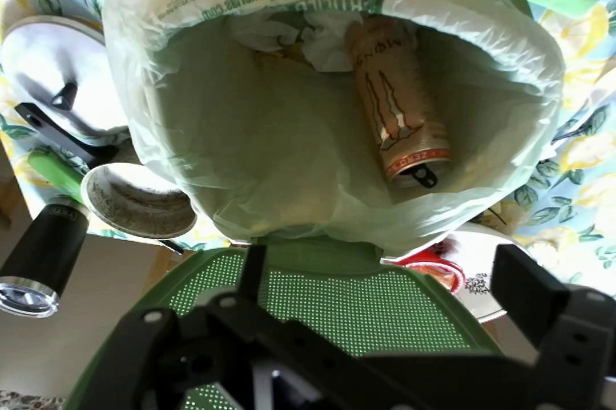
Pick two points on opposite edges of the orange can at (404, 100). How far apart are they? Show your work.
True size ≈ 5.5 cm
Endpoints: (365, 114), (427, 93)
Size in pixels = √((427 − 365)² + (114 − 93)²) = 65 px
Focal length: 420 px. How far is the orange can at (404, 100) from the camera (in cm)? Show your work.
Distance = focal length × true size ÷ size in pixels = 420 × 5.5 ÷ 65 = 35.5 cm
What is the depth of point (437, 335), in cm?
31.8
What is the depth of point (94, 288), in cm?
152.6
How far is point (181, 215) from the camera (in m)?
0.681
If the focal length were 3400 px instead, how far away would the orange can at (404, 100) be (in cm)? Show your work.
Distance = focal length × true size ÷ size in pixels = 3400 × 5.5 ÷ 65 = 287.7 cm
